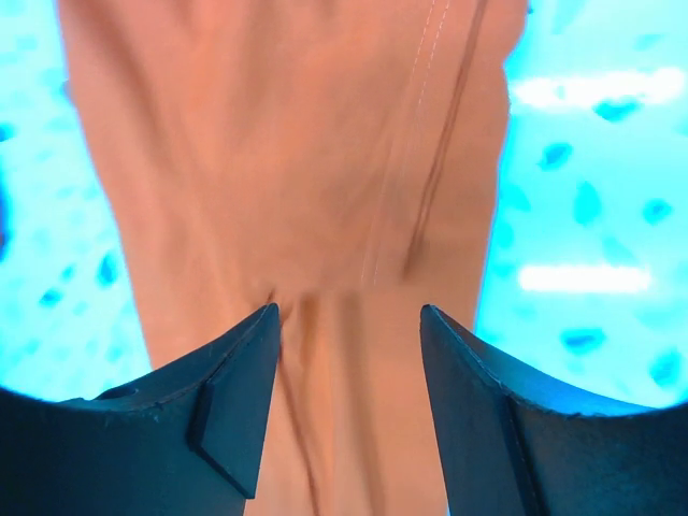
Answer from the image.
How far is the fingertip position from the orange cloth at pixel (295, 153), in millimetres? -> Approx. 91 millimeters
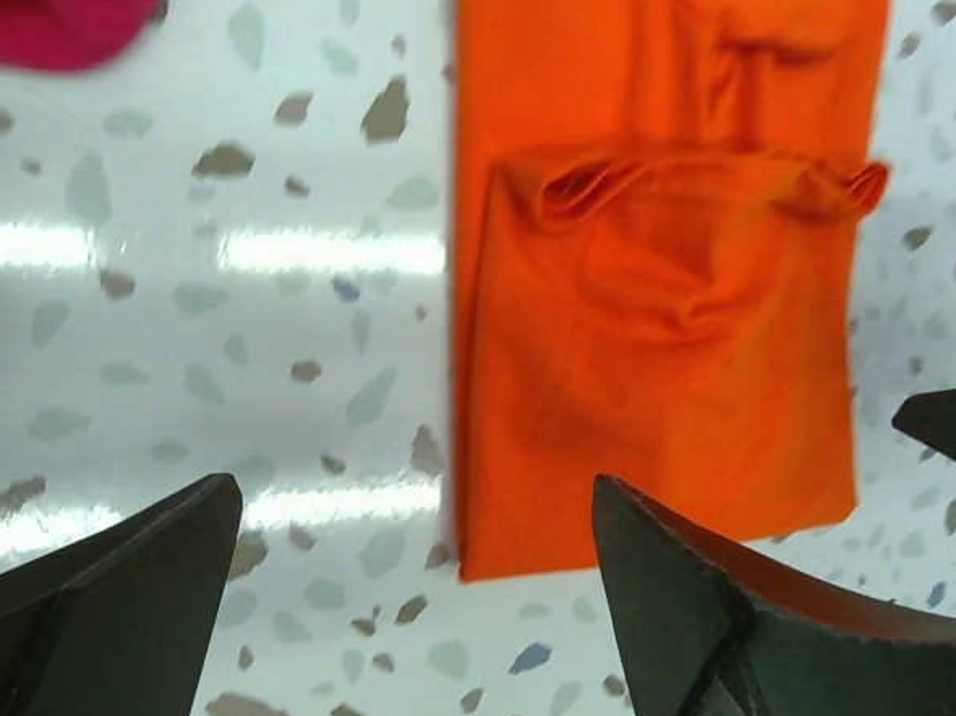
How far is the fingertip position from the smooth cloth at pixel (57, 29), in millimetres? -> Approx. 166 millimeters
